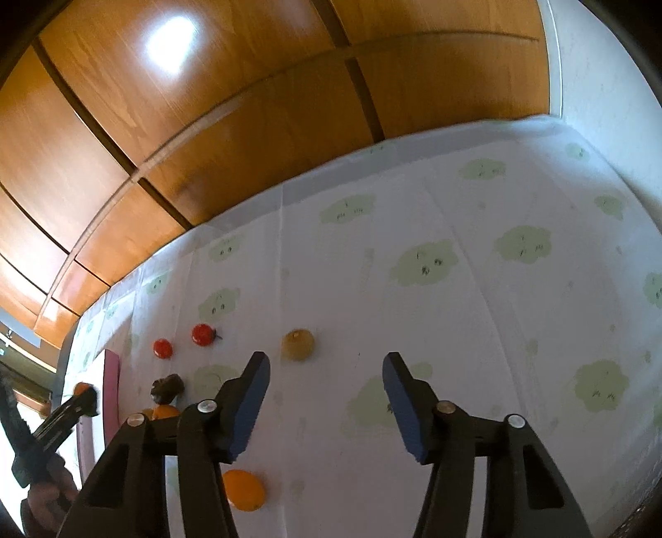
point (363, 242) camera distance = 25.2 cm
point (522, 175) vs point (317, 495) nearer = Point (317, 495)
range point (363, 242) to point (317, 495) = 23.3 cm
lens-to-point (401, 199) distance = 26.2 cm
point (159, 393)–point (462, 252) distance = 33.0 cm
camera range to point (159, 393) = 20.8 cm
